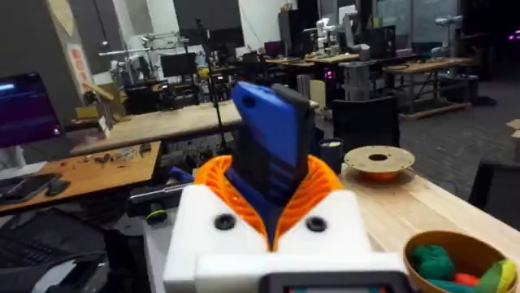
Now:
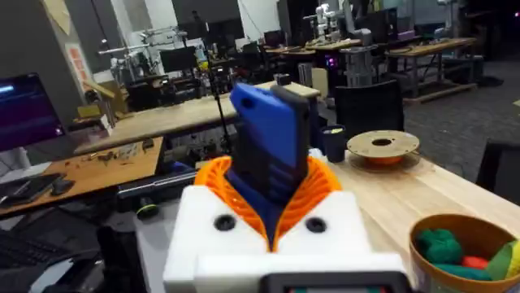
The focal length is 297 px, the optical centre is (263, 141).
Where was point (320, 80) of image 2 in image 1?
[318, 92]
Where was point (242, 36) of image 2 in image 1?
[242, 45]
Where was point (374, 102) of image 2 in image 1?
[371, 117]
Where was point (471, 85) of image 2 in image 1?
[466, 104]
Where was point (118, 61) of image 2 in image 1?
[118, 64]
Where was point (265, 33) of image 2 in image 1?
[265, 43]
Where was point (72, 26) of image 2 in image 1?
[75, 27]
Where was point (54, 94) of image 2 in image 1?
[53, 94]
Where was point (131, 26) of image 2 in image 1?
[132, 30]
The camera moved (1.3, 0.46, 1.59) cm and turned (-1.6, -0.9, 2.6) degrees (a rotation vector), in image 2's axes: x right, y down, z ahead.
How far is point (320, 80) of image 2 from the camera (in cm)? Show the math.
Same point in image 1: (318, 92)
Lens distortion: small
Corrected for the turn = (318, 92) rotated by (1.6, 0.9, -2.6) degrees = (321, 81)
Shift in x = 321 - 320 = 1 px, too small to triangulate
Depth ≈ 396.6 cm
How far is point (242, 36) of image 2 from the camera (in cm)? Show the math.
Same point in image 1: (242, 45)
Lens distortion: small
Corrected for the turn = (242, 45) rotated by (1.6, 0.9, -2.6) degrees = (242, 37)
Shift in y = 37 - 36 = 1 px, too small to triangulate
Depth ≈ 549.5 cm
